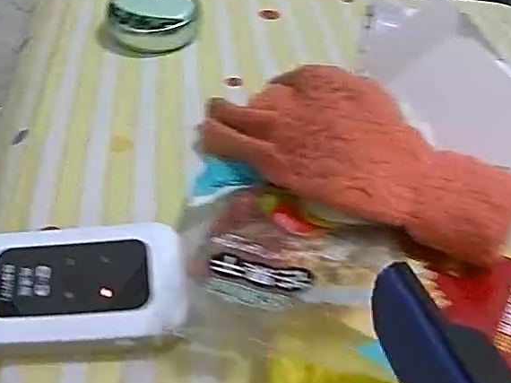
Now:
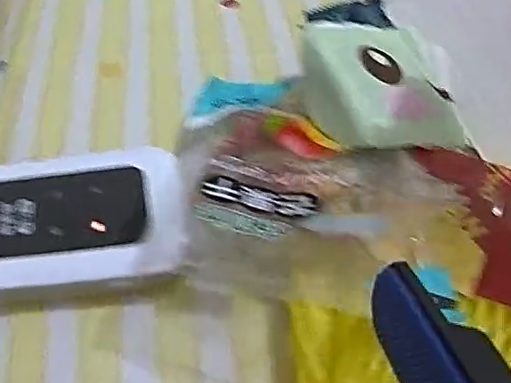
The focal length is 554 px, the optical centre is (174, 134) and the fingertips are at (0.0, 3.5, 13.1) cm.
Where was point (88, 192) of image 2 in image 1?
[98, 261]
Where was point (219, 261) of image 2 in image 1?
[215, 327]
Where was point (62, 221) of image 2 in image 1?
[74, 287]
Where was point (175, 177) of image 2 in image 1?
[176, 251]
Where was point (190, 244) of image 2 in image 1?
[188, 310]
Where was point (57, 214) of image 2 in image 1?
[70, 280]
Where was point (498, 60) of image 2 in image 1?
[478, 140]
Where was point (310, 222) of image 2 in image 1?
[305, 294]
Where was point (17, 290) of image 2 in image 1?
[33, 344]
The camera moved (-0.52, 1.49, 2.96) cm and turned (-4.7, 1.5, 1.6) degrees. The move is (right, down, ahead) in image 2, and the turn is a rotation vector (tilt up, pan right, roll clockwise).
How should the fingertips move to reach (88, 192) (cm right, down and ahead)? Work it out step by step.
Match in image 1: (98, 261)
Lens distortion: too large to triangulate
Depth by eye ~ 20.9 cm
Right of the camera = (x - centre x) * depth / focal length = (88 - 174) * 20.9 / 554 = -3.2 cm
Down from the camera = (y - centre y) * depth / focal length = (192 - 134) * 20.9 / 554 = 2.2 cm
Offset = (right, down, depth) - fingertips = (-3.2, 2.2, 20.9) - (0.0, 3.5, 13.1) = (-3.2, -1.3, 7.8) cm
Is that point where the fingertips would close? no
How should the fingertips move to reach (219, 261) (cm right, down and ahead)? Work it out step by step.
Match in image 1: (215, 327)
Lens distortion: too large to triangulate
Depth by eye ~ 17.7 cm
Right of the camera = (x - centre x) * depth / focal length = (219 - 174) * 17.7 / 554 = 1.4 cm
Down from the camera = (y - centre y) * depth / focal length = (261 - 134) * 17.7 / 554 = 4.1 cm
Offset = (right, down, depth) - fingertips = (1.4, 4.1, 17.7) - (0.0, 3.5, 13.1) = (1.4, 0.6, 4.6) cm
Is that point where the fingertips would close? no
